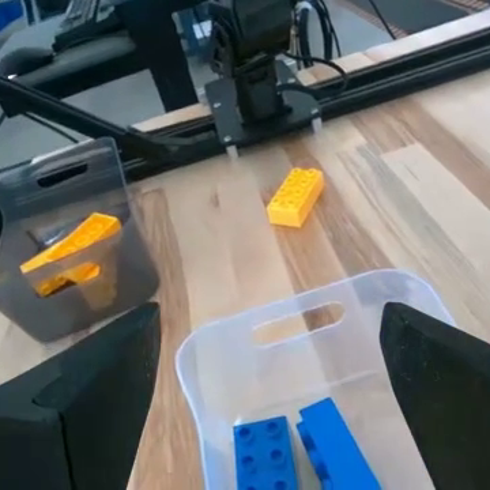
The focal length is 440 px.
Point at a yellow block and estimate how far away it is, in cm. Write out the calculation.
Position in the image: (294, 198)
Edge pixels: (278, 187), (314, 207)
Apparent span = sqrt((314 - 278)^2 + (207 - 187)^2) = 41 px
Real span ≈ 3.9 cm
Distance from the camera = focal length * real span / apparent span = 440 * 3.9 / 41 = 41.9 cm
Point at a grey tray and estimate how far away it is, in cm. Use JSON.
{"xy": [124, 266], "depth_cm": 35.5}
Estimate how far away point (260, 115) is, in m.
0.528
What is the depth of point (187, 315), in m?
0.364
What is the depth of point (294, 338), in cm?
26.1
